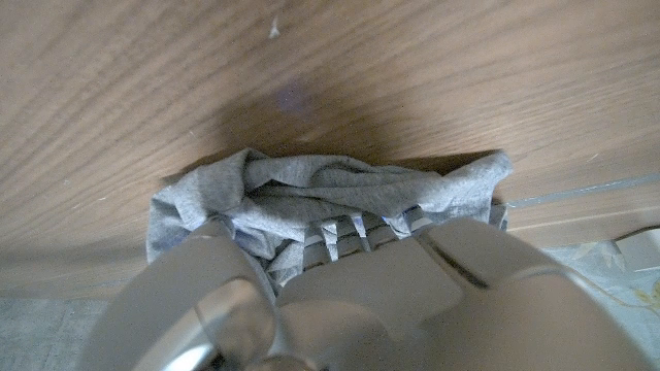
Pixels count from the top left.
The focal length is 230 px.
The z-distance from the camera to the grey shorts near (321, 196) is 12.3 cm.
Looking through the camera, the surface at (142, 97) is about 9.5 cm away.
The surface at (119, 187) lies at roughly 14.8 cm from the camera.
